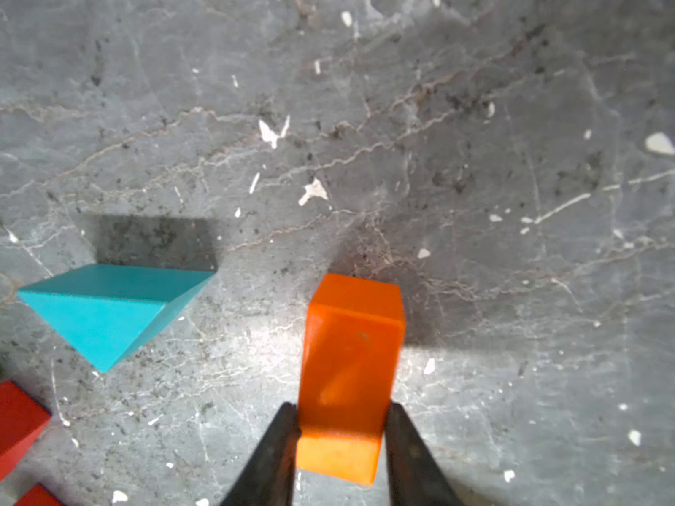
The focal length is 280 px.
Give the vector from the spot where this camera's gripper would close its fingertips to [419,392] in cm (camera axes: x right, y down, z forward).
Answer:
(3.1, 0.4, 2.4)

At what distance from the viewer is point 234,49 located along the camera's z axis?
0.097 meters

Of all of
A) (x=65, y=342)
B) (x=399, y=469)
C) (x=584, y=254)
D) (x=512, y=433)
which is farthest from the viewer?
(x=65, y=342)

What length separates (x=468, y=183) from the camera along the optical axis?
0.096 metres

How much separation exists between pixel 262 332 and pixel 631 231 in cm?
14.0

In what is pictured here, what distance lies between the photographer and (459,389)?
116mm

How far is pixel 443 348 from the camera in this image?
11.2cm

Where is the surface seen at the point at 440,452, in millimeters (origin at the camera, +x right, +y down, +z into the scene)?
(46, 83, 125)

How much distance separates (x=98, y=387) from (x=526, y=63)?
221mm

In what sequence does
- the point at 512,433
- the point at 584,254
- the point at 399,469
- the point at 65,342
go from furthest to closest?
the point at 65,342, the point at 512,433, the point at 584,254, the point at 399,469

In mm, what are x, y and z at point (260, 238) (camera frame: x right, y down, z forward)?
(-30, -5, 112)

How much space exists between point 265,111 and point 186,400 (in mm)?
128

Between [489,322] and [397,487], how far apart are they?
62 millimetres

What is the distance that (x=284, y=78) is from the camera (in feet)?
0.317

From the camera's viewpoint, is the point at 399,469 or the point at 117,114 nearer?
the point at 399,469

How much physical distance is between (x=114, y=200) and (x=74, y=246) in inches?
1.21

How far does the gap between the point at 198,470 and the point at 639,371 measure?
20.2 centimetres

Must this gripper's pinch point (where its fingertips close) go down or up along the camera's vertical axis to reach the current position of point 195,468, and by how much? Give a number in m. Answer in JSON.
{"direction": "down", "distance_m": 0.054}

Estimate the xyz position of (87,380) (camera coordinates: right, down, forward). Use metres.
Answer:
(-0.124, 0.060, 0.146)

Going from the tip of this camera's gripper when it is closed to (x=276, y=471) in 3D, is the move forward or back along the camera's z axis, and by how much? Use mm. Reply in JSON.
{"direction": "back", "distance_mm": 29}

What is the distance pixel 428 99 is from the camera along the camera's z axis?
9.2 centimetres

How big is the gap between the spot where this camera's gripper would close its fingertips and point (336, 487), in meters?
0.071

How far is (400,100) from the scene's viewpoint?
9.3 centimetres

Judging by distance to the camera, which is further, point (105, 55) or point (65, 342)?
point (65, 342)

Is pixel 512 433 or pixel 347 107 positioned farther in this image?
pixel 512 433

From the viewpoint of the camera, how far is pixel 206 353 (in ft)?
0.427

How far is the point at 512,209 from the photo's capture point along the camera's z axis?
0.096 m
